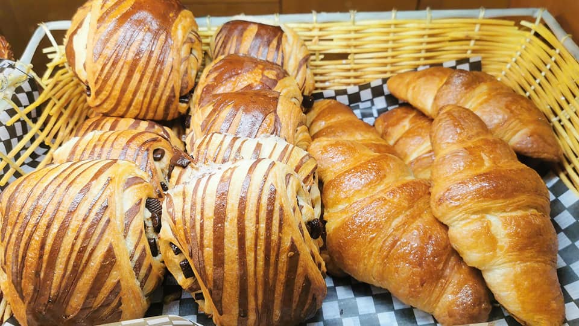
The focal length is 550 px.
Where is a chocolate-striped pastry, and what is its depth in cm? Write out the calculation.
Location: (252, 151)
Endpoints: (187, 147), (315, 169)
Span in pixels = √((315 - 187)² + (169 - 147)²) = 130 px
Physical span ≈ 8.4 cm
Distance from the camera = focal length · physical span / span in pixels = 550 · 8.4 / 130 = 35.5 cm
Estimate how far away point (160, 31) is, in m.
0.41
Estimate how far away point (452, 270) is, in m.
0.36
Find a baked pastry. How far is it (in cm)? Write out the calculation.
Location: (482, 103)
Endpoints: (394, 75), (560, 147)
Span in pixels = √((560 - 394)² + (147 - 75)²) = 181 px
Physical span ≈ 14.2 cm
Distance from the camera = focal length · physical span / span in pixels = 550 · 14.2 / 181 = 43.1 cm
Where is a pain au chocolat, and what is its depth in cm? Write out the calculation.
Location: (122, 149)
Endpoints: (62, 144), (169, 159)
Span in pixels = √((169 - 62)² + (159 - 144)²) = 108 px
Physical span ≈ 7.5 cm
Distance from the camera = focal length · physical span / span in pixels = 550 · 7.5 / 108 = 38.2 cm
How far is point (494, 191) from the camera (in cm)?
34.6
